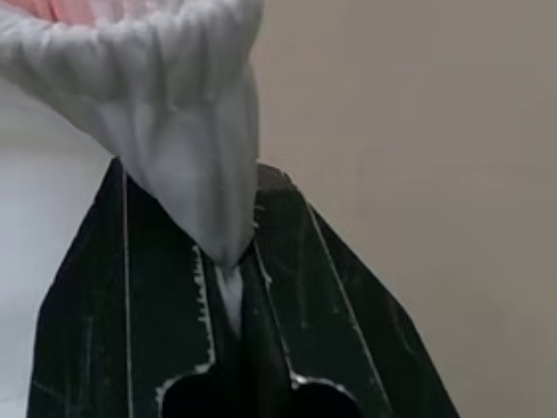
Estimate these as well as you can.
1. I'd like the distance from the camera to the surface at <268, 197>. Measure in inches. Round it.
3 inches
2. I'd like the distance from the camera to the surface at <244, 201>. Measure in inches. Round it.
3 inches
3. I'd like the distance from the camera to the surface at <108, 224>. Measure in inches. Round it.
3 inches
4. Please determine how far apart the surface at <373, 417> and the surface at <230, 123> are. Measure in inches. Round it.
1 inch
